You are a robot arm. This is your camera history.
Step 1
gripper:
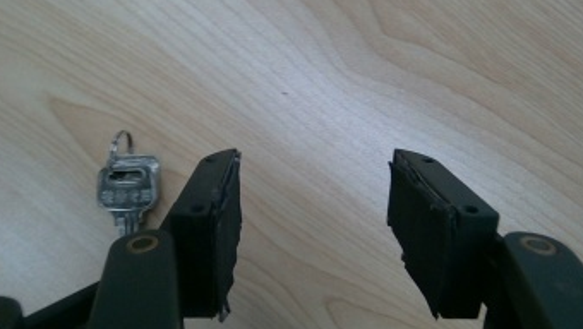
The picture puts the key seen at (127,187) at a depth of 157 mm.
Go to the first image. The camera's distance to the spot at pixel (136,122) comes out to 171 mm.
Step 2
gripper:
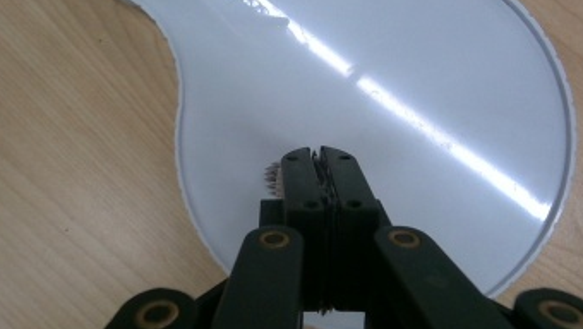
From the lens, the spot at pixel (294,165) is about 114 mm away.
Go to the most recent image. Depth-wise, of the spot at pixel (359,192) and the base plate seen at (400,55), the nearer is the spot at pixel (359,192).
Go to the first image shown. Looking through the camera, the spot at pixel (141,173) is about 158 mm away.
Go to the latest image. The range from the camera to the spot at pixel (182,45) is 171 mm.
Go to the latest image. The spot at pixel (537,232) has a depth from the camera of 157 mm.
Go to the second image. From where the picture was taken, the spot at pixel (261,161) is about 172 mm away.
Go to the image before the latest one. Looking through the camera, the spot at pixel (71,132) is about 169 mm away.
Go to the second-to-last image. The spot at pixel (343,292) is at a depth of 175 mm.
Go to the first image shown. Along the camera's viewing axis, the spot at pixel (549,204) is 183 mm out.
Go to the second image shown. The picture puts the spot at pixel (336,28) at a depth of 167 mm.
